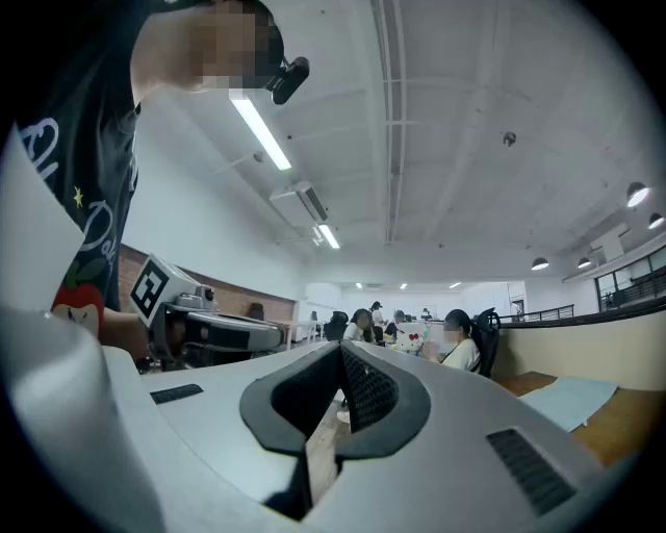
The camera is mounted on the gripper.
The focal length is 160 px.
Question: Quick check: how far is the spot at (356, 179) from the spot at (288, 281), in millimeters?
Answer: It's about 3419 millimeters.

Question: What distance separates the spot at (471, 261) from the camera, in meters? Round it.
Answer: That's 3.64 meters.

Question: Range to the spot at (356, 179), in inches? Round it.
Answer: About 105 inches from the camera.

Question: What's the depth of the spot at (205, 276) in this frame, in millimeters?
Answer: Its depth is about 2322 millimeters.

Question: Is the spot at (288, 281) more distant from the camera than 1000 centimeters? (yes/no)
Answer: No

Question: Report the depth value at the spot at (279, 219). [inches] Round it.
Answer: It's about 143 inches away.

